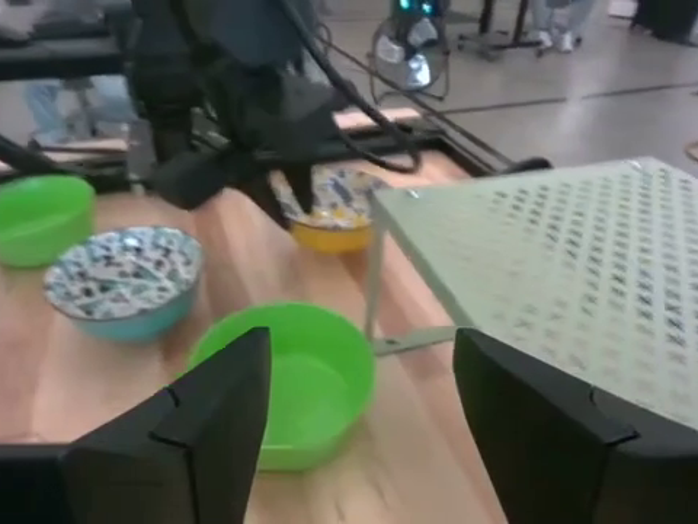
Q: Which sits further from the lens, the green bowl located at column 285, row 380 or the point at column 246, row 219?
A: point at column 246, row 219
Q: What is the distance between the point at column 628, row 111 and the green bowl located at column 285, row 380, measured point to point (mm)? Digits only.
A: 3859
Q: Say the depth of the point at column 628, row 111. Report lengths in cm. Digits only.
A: 343.4
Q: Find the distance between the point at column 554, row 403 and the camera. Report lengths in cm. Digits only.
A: 7.1
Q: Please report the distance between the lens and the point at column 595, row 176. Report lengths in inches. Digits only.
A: 12.7
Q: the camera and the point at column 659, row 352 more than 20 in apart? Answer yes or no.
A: No
